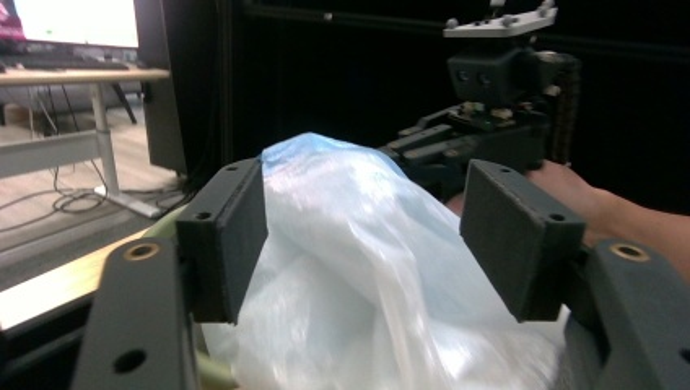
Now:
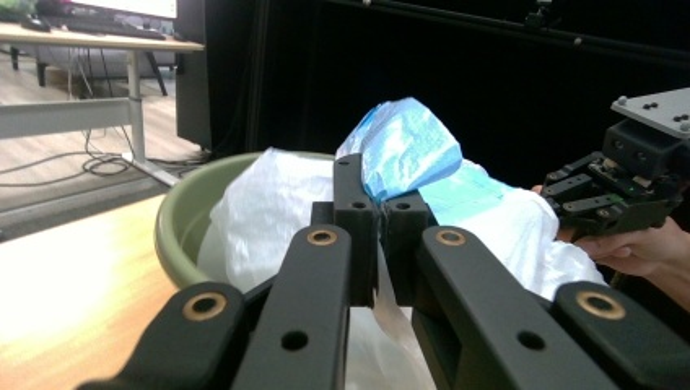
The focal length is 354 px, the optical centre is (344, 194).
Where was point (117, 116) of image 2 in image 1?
[86, 150]
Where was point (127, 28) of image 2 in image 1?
[88, 61]
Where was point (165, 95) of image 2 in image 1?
[134, 123]
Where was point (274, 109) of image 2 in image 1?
[247, 129]
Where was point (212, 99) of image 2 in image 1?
[183, 125]
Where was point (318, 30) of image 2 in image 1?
[282, 46]
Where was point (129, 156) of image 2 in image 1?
[102, 190]
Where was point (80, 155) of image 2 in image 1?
[49, 194]
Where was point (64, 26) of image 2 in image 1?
[20, 65]
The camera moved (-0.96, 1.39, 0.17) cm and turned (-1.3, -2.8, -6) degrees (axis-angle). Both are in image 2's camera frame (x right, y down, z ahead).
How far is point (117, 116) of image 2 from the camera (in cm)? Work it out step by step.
Same point in image 1: (86, 150)
Lens distortion: small
Corrected for the turn = (86, 150) rotated by (1.3, 2.8, 6) degrees = (117, 118)
Disparity in y = 118 - 116 = 2 px, too small to triangulate
Depth by eye ≈ 182.6 cm
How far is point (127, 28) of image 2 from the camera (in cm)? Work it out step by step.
Same point in image 1: (88, 61)
Lens distortion: small
Corrected for the turn = (88, 61) rotated by (1.3, 2.8, 6) degrees = (126, 32)
Disparity in y = 32 - 28 = 4 px, too small to triangulate
Depth by eye ≈ 157.9 cm
